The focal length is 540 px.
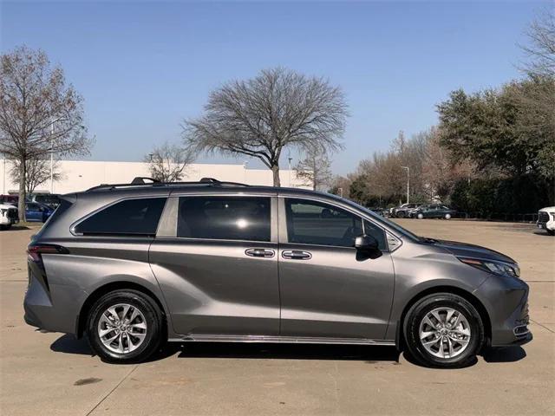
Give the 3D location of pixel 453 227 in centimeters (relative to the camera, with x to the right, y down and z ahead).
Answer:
(1053, 116, 3241)

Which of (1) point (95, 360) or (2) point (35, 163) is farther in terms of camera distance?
(2) point (35, 163)

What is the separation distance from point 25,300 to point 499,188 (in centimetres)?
4637

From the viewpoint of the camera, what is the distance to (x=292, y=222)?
561 centimetres

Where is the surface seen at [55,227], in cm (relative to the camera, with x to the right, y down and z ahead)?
(-234, 21, 572)

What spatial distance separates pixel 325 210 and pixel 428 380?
1.94 metres

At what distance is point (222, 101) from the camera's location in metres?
38.0

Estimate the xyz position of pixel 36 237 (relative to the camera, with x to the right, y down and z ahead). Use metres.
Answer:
(-2.56, 0.31, 5.78)

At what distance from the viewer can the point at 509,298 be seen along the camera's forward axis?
5371 mm

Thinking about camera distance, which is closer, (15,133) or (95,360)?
(95,360)

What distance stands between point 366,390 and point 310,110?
1361 inches

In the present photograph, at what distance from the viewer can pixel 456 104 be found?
134ft

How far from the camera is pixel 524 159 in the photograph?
132 feet

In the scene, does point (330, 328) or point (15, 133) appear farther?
point (15, 133)

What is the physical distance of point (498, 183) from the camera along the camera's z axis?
47281 mm

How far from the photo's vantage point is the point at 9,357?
587cm

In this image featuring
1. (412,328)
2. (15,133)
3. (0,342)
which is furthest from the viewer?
(15,133)

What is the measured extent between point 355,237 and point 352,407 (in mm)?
1739

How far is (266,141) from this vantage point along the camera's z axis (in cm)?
3934

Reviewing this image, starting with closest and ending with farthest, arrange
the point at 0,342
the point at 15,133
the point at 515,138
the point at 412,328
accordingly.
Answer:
1. the point at 412,328
2. the point at 0,342
3. the point at 15,133
4. the point at 515,138

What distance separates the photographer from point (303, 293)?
5.37 metres

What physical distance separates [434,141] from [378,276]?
6099 cm

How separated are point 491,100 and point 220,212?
128 feet
